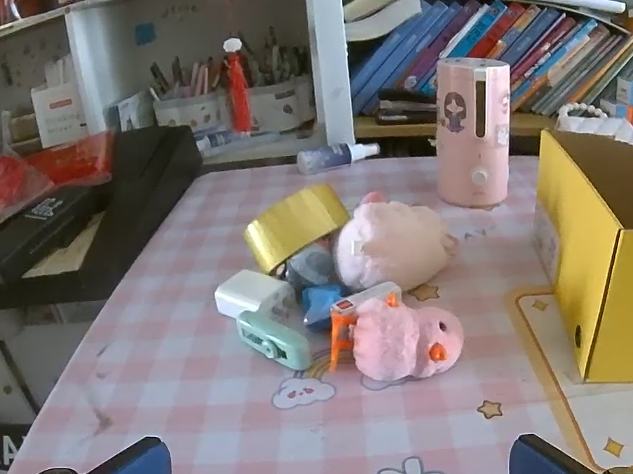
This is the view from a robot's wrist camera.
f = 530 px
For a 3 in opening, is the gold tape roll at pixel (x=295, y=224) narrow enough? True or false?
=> true
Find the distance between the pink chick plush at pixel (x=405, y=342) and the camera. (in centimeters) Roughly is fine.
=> 33
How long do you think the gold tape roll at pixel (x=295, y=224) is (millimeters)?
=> 87
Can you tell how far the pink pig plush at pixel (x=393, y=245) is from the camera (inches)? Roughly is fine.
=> 16
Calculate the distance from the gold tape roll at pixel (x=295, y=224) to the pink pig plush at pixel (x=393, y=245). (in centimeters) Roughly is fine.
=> 8
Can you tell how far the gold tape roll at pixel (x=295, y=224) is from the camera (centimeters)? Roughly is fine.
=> 42
